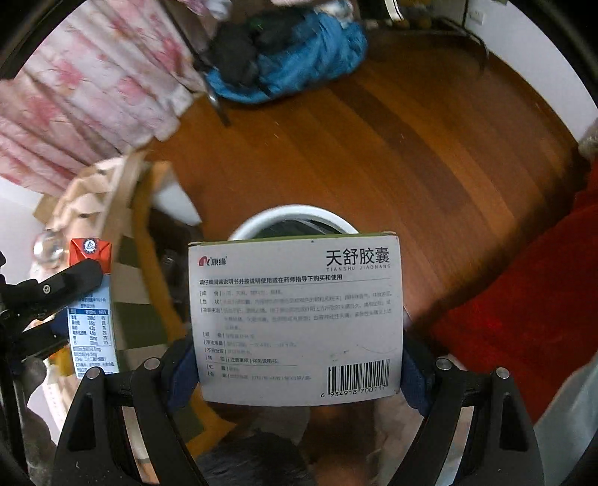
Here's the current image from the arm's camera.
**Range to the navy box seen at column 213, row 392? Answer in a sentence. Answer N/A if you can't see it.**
N/A

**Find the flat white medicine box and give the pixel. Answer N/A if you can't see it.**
column 295, row 318

